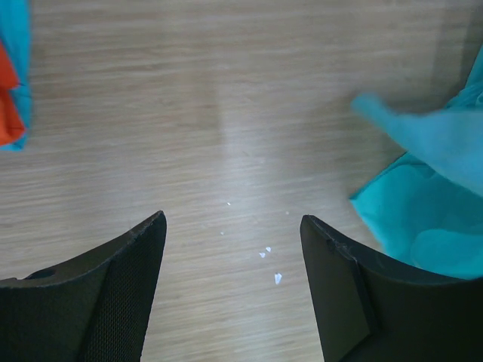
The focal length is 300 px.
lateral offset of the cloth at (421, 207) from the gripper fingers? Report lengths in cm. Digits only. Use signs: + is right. 22.8
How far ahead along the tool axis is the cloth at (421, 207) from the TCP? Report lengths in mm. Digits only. 127
